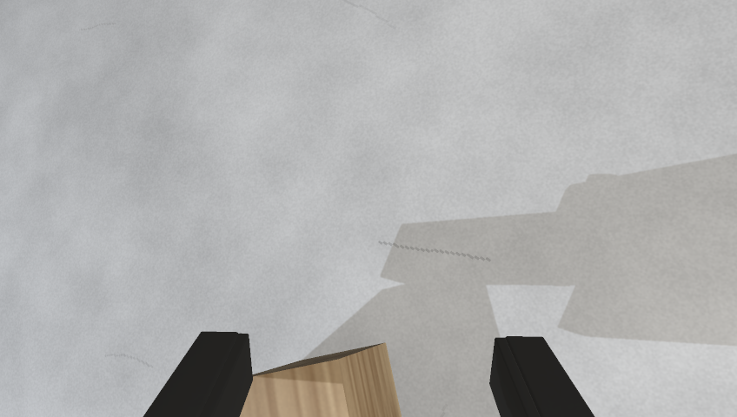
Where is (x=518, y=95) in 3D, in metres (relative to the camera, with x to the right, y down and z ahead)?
(0.040, -0.030, 0.121)

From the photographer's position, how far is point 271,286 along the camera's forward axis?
13.5 centimetres

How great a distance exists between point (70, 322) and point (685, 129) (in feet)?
0.633

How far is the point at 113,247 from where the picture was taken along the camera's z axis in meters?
0.158

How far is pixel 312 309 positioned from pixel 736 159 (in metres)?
0.110

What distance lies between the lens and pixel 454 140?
0.125 m

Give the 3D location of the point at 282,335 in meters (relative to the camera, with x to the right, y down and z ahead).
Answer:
(-0.025, 0.037, 0.131)

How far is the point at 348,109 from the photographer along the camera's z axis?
0.137 m

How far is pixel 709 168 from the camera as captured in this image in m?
0.104

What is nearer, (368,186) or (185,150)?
(368,186)

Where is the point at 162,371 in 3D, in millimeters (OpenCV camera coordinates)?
(-64, 51, 142)

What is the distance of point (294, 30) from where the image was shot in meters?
0.149

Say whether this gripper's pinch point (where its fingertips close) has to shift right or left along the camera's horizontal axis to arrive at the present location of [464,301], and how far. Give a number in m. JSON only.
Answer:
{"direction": "right", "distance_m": 0.024}

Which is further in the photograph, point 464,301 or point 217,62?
point 217,62

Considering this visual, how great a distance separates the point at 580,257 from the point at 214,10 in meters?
0.143

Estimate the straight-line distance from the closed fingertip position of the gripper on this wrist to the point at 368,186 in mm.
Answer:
53

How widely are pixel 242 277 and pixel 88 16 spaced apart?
5.12 inches

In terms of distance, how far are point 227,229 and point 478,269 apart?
0.255 ft

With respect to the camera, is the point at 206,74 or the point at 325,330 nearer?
the point at 325,330

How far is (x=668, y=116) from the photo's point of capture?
0.109m

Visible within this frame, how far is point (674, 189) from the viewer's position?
0.347 ft

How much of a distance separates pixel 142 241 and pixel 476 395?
116 millimetres

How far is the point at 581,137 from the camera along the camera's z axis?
0.375ft

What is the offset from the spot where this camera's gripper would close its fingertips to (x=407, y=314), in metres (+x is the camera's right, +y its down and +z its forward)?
(0.010, -0.002, 0.028)
